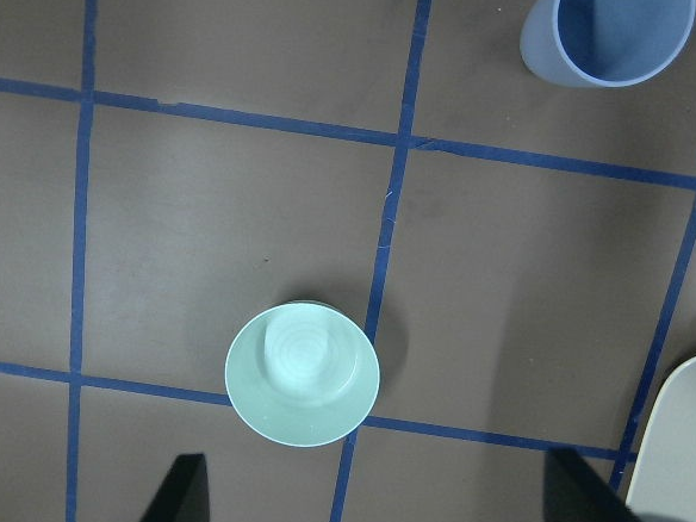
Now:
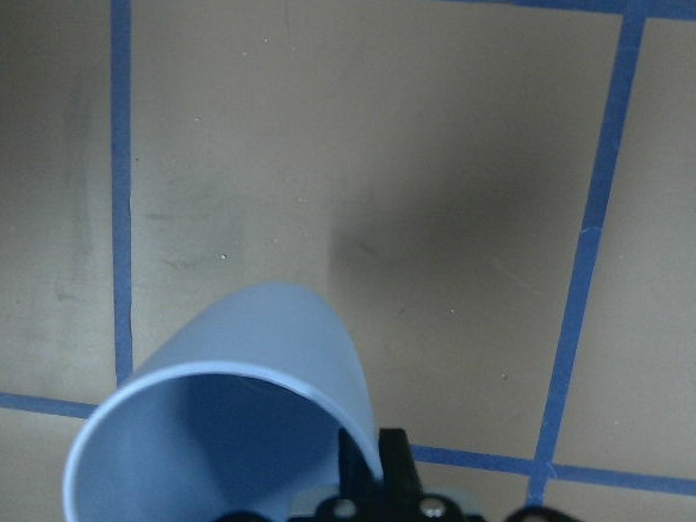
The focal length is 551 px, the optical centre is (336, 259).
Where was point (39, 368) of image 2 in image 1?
[343, 99]
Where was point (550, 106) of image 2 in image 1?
out of view
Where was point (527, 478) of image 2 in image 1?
[695, 192]
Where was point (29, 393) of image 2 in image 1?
[330, 121]
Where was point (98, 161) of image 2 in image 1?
out of view
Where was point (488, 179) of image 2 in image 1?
out of view
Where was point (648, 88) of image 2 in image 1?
out of view
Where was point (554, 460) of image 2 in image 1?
out of view
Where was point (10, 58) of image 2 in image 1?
out of view
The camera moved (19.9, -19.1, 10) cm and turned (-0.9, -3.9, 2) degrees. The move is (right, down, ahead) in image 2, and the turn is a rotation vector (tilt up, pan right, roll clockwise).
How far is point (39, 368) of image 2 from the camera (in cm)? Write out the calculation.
Same point in image 1: (343, 99)
Lens distortion: small
Without the rotation = (343, 99) rotated by (0.9, 3.9, -2) degrees = (375, 88)
Disparity in x = 375 - 39 = 336 px
Pixels from centre = 375 - 336 = 39 px
Depth = (focal length * move right - pixels from centre * move ahead) / disparity = (551 * 19.9 - 39 * 10) / 336 = (10964.9 - 390) / 336 = 10574.9 / 336 = 31.5 cm
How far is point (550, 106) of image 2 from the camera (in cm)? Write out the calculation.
Same point in image 1: out of view, so can't triangulate
Estimated depth ≈ 25.6 cm
